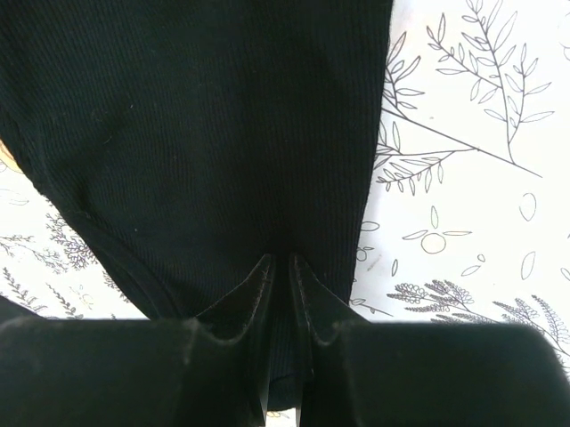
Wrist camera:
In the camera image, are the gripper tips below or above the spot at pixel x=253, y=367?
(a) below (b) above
(b) above
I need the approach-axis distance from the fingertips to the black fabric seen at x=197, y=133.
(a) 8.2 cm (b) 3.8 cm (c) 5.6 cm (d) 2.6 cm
(d) 2.6 cm
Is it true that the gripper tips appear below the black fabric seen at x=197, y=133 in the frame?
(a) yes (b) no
(a) yes
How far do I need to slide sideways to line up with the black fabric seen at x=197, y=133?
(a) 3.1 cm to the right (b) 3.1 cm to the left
(b) 3.1 cm to the left
